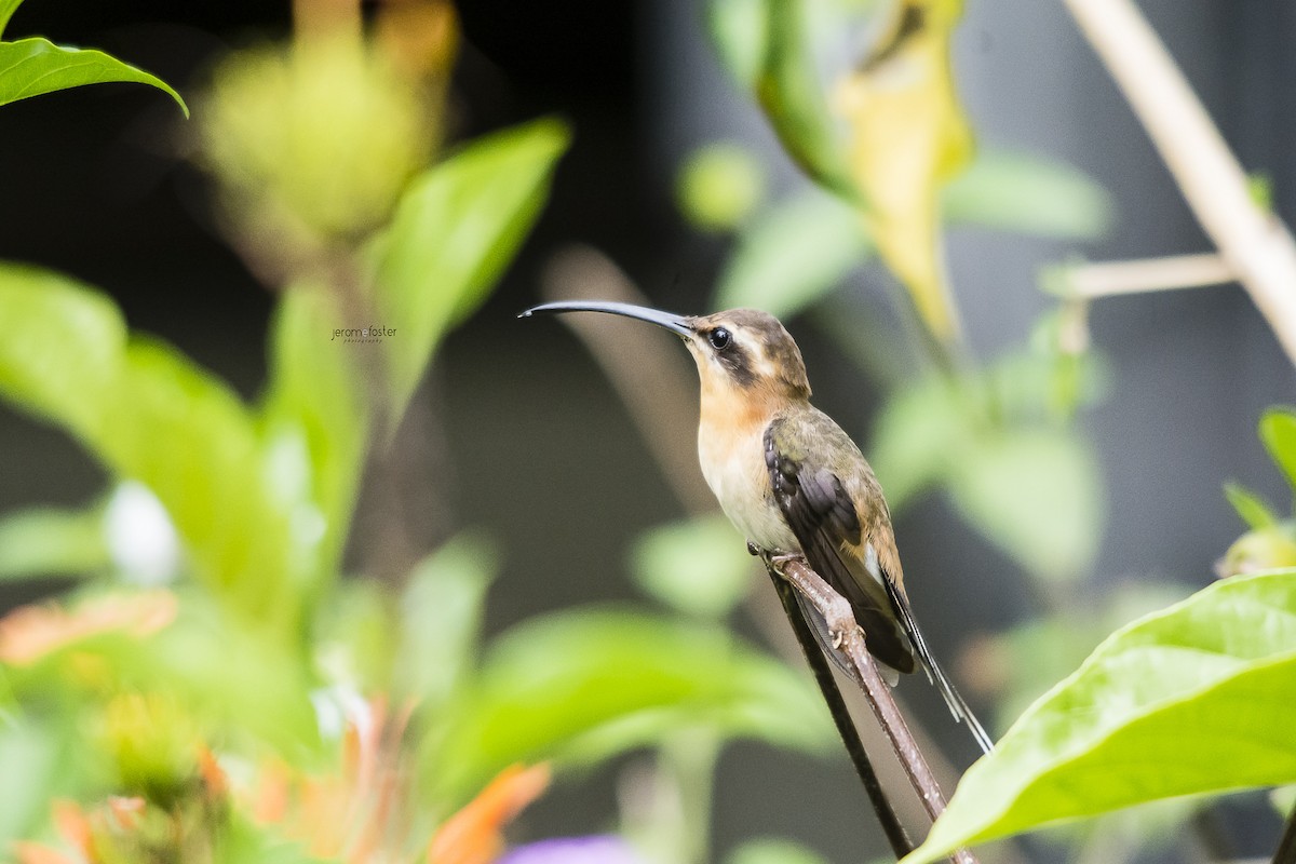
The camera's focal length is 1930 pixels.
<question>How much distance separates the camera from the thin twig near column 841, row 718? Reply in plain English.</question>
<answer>As far as I can tell, the thin twig near column 841, row 718 is 24.6 cm from the camera.</answer>
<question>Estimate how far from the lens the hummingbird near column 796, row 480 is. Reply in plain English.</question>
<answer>Measured from the camera, the hummingbird near column 796, row 480 is 27.8 cm away.</answer>
